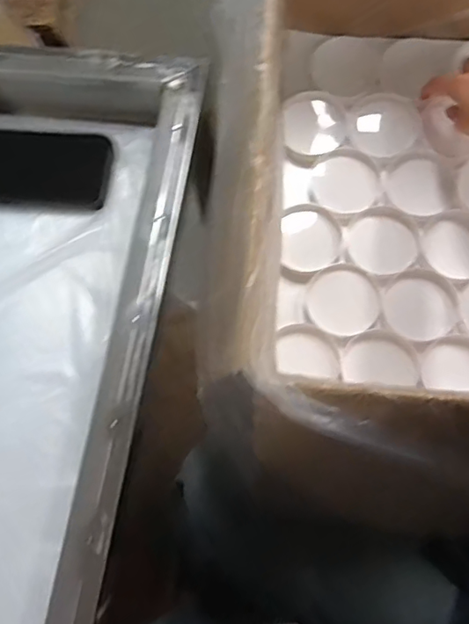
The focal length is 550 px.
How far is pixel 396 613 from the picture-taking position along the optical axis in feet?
1.586

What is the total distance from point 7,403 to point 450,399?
0.326m

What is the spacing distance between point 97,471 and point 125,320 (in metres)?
0.111

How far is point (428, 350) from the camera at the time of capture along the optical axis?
0.565 meters

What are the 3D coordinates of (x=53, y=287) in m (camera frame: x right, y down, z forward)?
(-0.152, -0.020, 0.469)

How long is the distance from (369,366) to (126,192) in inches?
11.41

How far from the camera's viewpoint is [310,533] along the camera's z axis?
0.507 meters

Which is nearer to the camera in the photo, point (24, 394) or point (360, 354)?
point (24, 394)

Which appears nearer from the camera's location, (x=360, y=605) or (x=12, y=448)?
(x=12, y=448)

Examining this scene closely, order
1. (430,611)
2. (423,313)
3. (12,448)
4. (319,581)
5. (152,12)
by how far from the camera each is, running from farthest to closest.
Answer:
(152,12) → (423,313) → (319,581) → (430,611) → (12,448)

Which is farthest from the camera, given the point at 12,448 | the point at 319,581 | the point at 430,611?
the point at 319,581

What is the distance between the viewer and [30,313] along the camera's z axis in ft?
1.515

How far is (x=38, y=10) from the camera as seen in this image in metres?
1.357

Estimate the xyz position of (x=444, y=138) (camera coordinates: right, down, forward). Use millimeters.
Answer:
(237, -196, 622)

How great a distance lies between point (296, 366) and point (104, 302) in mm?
211

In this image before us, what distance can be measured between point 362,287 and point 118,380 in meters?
0.293

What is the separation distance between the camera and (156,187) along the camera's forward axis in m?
0.456

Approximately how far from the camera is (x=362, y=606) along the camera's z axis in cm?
50.1

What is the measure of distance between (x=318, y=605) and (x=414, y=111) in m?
0.532

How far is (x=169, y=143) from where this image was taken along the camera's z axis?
471mm

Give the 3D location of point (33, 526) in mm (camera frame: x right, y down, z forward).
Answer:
(-145, 155, 402)

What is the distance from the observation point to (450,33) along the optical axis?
655mm

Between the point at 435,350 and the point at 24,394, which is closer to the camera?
the point at 24,394
